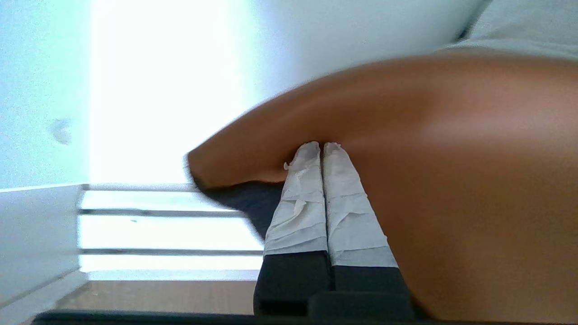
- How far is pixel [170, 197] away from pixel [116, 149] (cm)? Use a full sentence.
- A straight line from pixel [170, 197] to pixel [116, 149] would be 6.7 centimetres long.
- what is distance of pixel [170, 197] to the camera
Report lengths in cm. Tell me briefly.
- Judging by eye, pixel [170, 197] is 29.4 centimetres from the camera.
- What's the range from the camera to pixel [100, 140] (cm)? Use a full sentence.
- Relative to the camera, pixel [100, 140] sits at a depth of 27.1 centimetres.
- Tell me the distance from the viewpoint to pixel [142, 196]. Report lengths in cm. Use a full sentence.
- Seen from the camera, pixel [142, 196] lies at a depth of 29.3 centimetres.
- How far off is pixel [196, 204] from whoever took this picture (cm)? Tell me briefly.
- Looking through the camera, pixel [196, 204] is about 29.4 centimetres away.
